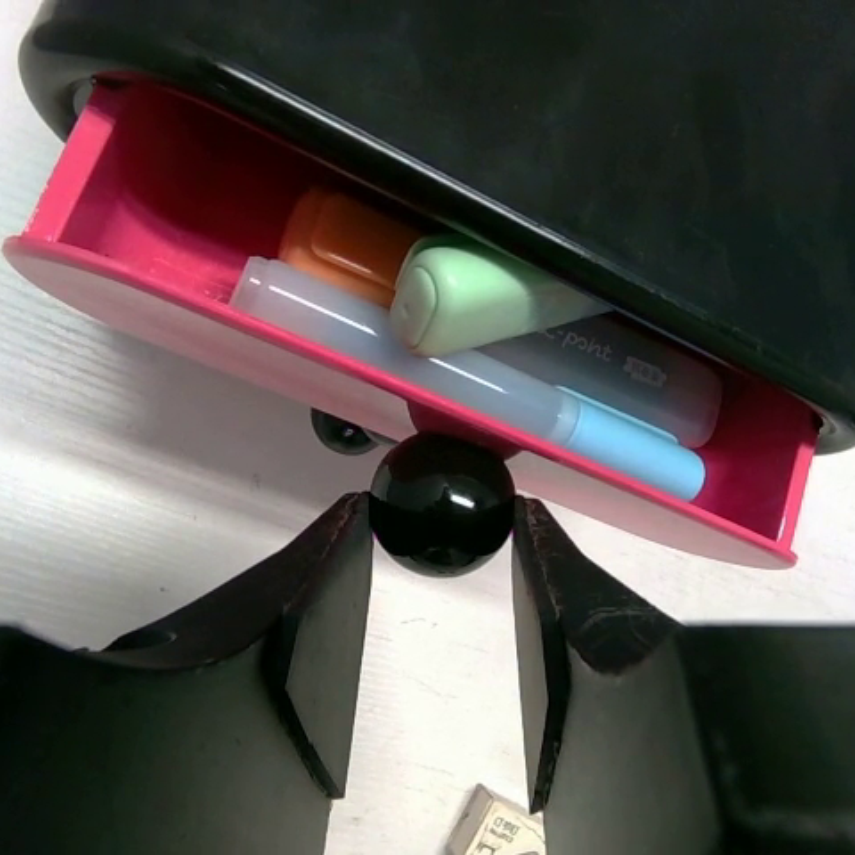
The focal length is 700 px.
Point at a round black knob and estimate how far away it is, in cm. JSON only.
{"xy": [440, 501], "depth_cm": 13.6}
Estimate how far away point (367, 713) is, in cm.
29.1
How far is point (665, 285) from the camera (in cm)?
13.3
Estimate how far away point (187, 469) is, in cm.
26.8
